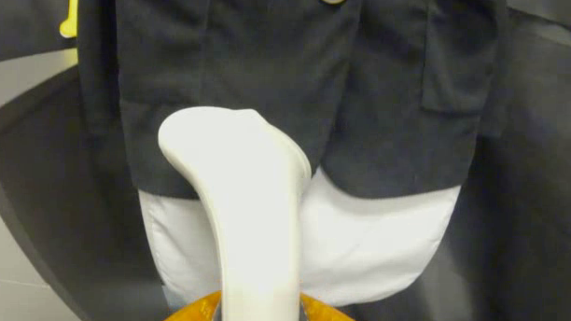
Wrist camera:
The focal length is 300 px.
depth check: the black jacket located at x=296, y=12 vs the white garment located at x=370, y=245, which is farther the white garment
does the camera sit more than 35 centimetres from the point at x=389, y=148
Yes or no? no
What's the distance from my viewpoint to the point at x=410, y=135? 24 centimetres
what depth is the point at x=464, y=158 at 27 centimetres
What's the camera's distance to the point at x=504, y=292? 43 centimetres
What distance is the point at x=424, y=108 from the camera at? 23 centimetres
